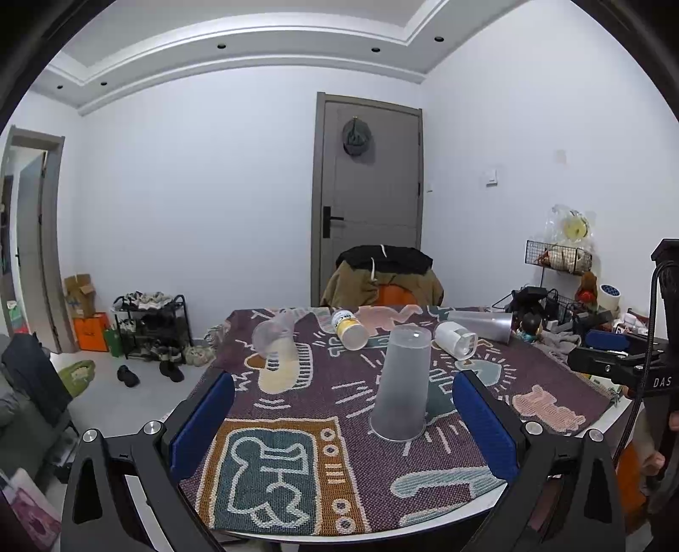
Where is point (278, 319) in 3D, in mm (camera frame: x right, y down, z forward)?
(-141, 55, 567)

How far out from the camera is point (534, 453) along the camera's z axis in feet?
0.169

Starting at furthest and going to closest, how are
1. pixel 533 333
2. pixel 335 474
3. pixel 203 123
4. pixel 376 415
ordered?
pixel 203 123, pixel 533 333, pixel 376 415, pixel 335 474

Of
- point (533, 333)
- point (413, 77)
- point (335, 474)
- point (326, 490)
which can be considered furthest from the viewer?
point (413, 77)

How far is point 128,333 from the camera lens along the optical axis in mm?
1554

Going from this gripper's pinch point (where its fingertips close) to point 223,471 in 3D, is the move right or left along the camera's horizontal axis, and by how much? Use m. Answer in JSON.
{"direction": "left", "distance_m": 0.142}

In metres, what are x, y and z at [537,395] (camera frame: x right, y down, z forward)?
(0.373, 0.192, 0.369)

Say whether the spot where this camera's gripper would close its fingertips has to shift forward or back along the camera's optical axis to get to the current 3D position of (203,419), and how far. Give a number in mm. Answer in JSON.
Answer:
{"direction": "back", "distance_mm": 54}

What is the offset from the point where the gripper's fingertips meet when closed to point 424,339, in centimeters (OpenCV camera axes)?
(10.1, 2.0, 17.3)

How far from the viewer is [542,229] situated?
2.763 ft

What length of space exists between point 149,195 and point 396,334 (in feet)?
6.979

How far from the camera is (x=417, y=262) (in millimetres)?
1304

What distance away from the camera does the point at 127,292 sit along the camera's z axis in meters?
1.660

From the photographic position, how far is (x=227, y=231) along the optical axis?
68.54 inches

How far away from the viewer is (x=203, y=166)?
61.53 inches

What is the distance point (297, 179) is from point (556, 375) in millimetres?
1856

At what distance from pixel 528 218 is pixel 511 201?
147 mm

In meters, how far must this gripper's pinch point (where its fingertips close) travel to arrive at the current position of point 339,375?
0.366

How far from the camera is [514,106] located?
82.7cm

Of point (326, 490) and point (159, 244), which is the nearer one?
point (326, 490)

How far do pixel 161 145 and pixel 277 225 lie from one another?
1.219m

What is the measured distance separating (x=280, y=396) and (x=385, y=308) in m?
0.441

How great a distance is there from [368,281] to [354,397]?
944mm

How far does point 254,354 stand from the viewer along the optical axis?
0.535 meters

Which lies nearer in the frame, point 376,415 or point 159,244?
point 376,415

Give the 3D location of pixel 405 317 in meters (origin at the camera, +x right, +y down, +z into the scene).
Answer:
(0.188, 0.068, 0.755)

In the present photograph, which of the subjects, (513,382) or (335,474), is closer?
(335,474)
